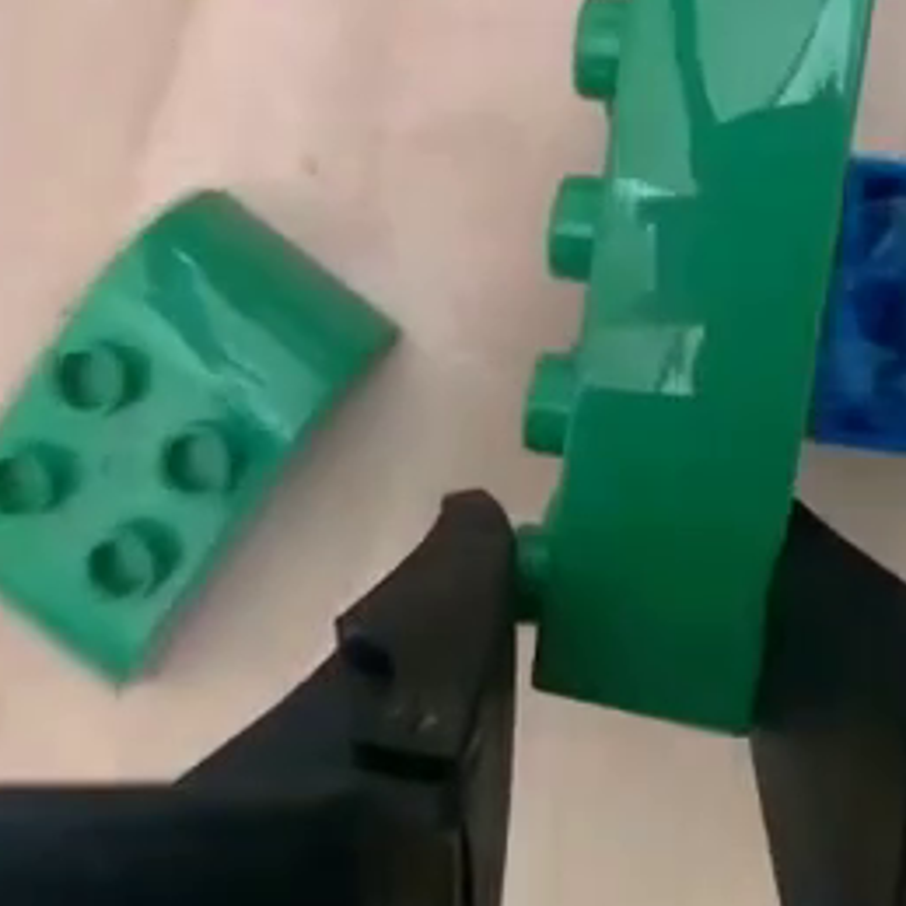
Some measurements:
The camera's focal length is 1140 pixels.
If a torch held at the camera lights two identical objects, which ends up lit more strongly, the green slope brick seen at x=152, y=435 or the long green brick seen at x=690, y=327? the long green brick
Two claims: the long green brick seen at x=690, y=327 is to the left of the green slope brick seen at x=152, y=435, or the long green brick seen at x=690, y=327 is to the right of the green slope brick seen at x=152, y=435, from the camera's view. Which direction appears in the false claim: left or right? left
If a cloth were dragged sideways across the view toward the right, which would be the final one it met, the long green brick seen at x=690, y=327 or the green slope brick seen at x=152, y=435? the long green brick
